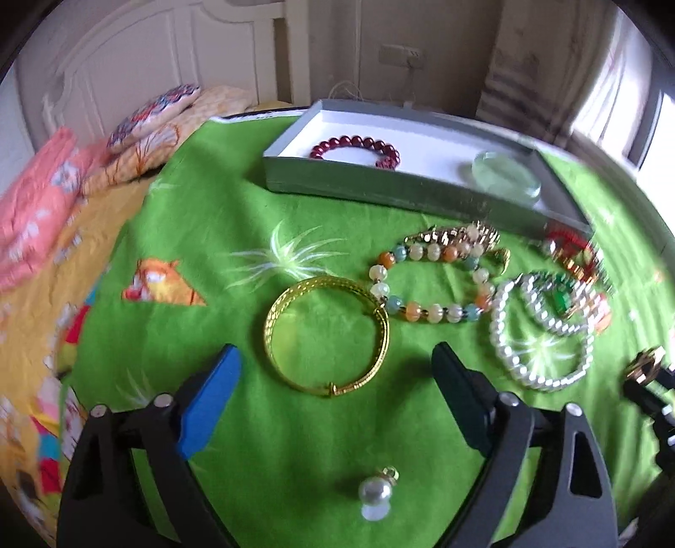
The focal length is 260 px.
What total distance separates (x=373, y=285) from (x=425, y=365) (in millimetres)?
50

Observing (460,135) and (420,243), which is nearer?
(420,243)

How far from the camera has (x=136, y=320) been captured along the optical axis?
0.124 meters

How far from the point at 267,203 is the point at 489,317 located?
0.168 meters

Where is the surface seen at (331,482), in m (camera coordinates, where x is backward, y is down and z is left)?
(-0.084, 0.086, 0.002)

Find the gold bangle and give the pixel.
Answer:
(327, 333)

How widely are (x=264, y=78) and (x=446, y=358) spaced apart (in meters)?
1.057

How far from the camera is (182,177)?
219 mm

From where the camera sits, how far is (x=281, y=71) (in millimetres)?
725

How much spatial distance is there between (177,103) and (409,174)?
81.1cm

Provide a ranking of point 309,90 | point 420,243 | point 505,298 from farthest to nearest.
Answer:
point 309,90
point 420,243
point 505,298

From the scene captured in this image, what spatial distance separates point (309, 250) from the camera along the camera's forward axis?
0.521ft

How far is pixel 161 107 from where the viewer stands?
1.697 feet

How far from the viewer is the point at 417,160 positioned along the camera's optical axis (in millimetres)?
229

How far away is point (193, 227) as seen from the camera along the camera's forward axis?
0.563 feet

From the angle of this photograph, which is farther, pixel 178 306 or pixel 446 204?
pixel 446 204

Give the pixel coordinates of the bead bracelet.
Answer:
(435, 278)

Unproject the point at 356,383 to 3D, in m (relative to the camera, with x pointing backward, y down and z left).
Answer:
(-0.111, 0.048, -0.009)

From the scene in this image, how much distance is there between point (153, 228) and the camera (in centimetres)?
16.8
